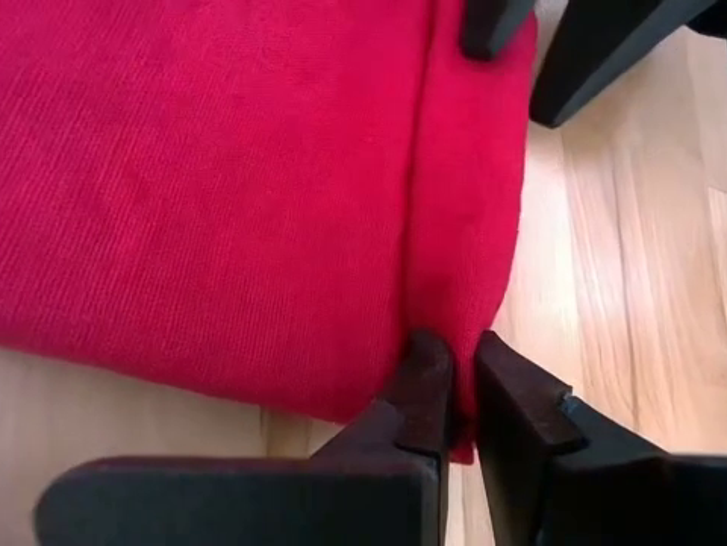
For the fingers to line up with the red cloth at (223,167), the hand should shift 1.8 inches to the left.
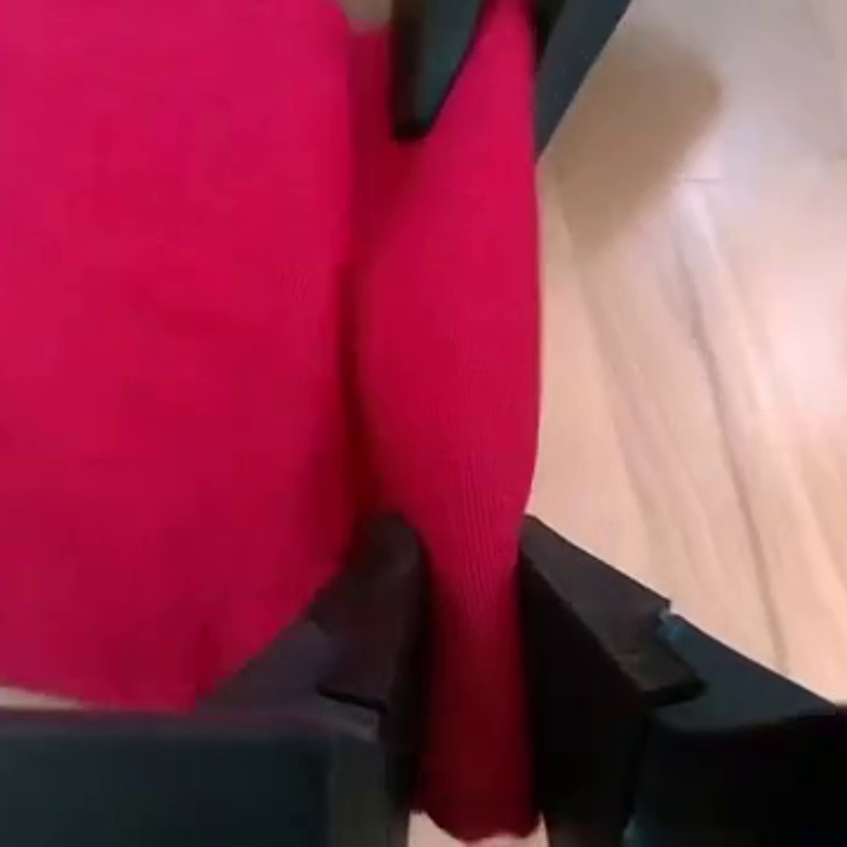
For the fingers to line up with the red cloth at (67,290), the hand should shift 2.5 inches to the left.
